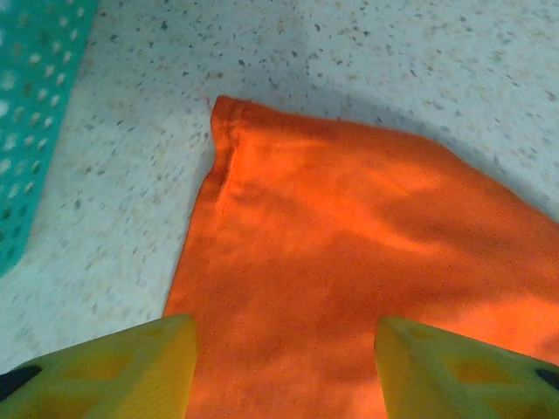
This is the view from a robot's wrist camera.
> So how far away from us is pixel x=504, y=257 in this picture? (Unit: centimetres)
Maybe 16.6 centimetres.
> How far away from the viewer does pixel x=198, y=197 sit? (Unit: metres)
The camera is 0.176 metres from pixel x=198, y=197.
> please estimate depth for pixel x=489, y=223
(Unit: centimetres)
Maybe 16.6 centimetres.
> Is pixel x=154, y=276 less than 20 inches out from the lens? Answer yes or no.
Yes
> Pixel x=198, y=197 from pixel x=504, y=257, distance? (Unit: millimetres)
I get 156 millimetres.
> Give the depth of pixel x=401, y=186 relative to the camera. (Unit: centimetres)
Its depth is about 16.5 centimetres.
